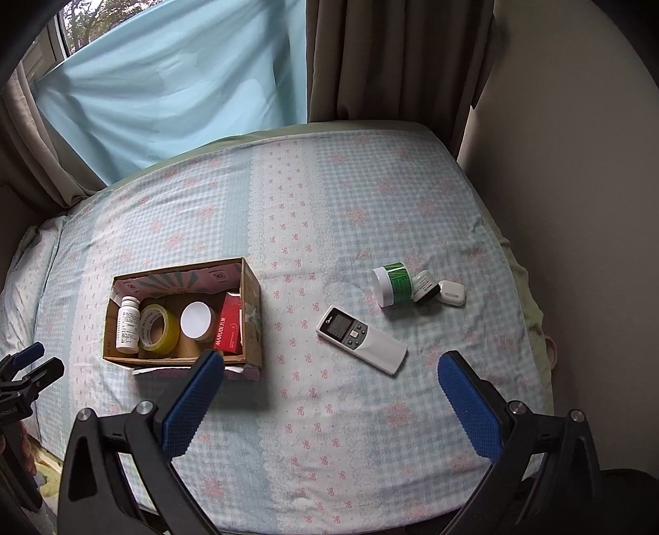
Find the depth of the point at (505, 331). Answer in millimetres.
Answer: ~403 mm
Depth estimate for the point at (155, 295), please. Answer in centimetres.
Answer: ~44.6 cm
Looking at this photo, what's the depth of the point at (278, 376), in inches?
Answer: ~15.7 in
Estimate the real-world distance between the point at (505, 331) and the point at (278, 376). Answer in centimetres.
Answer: ~44.0 cm
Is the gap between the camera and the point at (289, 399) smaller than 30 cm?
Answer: No
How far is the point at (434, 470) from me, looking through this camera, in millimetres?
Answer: ~304 mm
